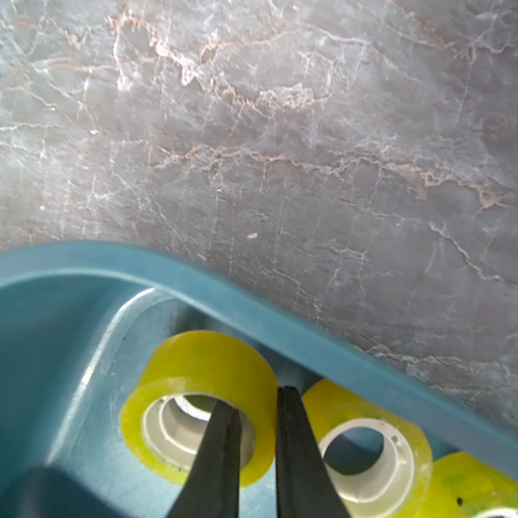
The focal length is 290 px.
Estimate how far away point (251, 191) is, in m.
0.116
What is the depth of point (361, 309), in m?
0.118
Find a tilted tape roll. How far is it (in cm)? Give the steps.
Position in the image: (206, 358)
Opposite edges: (124, 405), (276, 411)
Size in the image = √((276 - 124)² + (411 - 405)²) = 152 px
True size ≈ 4.4 cm
Distance = focal length × true size / size in the image = 290 × 4.4 / 152 = 8.4 cm
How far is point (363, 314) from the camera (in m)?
0.118
